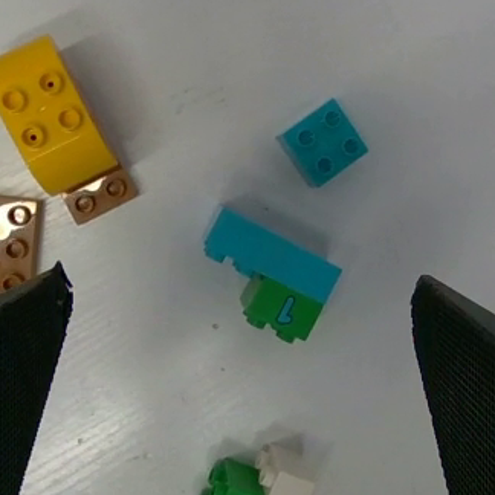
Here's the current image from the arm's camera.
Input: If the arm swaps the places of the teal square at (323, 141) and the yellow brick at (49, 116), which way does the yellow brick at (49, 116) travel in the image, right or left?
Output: right
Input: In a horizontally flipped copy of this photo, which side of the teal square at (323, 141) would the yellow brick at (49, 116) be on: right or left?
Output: right
